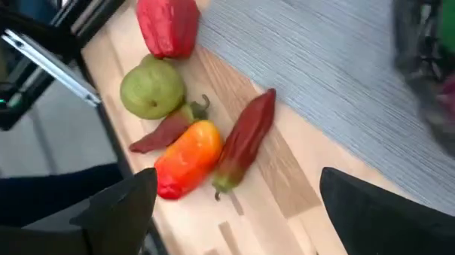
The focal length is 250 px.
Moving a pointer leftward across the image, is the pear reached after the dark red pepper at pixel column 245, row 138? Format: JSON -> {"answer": "yes"}
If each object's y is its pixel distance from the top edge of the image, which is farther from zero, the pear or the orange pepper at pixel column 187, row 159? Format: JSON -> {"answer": "the orange pepper"}
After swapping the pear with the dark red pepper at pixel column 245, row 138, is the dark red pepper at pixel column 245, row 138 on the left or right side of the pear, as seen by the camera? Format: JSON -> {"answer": "left"}
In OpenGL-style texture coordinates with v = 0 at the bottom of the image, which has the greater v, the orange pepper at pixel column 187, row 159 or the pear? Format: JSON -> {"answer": "the pear"}
